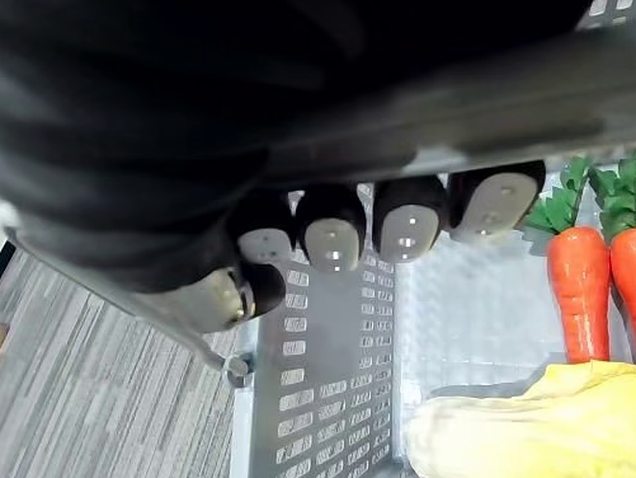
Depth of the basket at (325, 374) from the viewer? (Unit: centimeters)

24.4 cm

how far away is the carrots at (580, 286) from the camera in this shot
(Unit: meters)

0.285 m

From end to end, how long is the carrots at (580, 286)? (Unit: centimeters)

10.1 cm

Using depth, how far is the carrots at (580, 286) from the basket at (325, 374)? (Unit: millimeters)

202 mm

